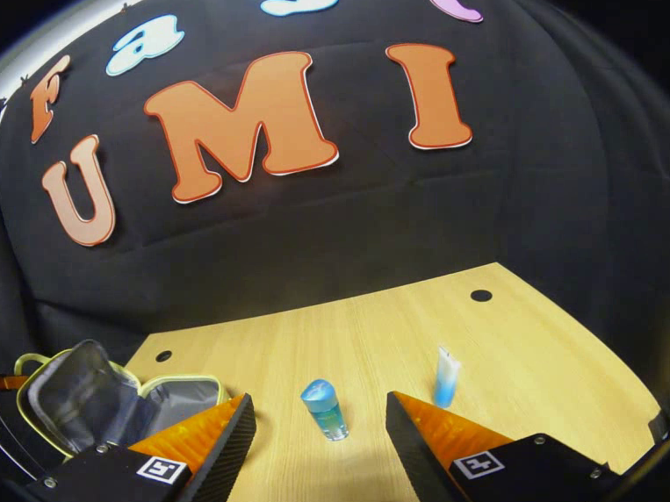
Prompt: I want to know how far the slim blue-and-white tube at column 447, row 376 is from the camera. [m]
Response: Around 0.335 m.

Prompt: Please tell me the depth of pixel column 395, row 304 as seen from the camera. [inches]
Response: Around 26.5 in.

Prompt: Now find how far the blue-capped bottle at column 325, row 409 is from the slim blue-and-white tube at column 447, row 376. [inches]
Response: Around 6.9 in.

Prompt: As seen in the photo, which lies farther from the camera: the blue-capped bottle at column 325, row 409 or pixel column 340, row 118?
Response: Pixel column 340, row 118.

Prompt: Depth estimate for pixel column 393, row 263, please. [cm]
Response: Around 70.7 cm.

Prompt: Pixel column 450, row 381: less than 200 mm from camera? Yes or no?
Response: No.

